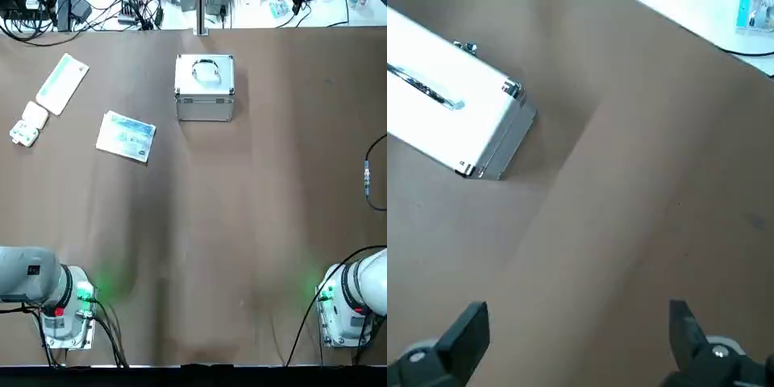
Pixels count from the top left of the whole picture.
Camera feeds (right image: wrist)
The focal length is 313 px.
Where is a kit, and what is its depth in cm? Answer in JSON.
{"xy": [436, 89], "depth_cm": 43.2}
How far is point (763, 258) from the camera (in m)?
0.62
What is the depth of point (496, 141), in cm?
46.1
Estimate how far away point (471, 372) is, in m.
0.12
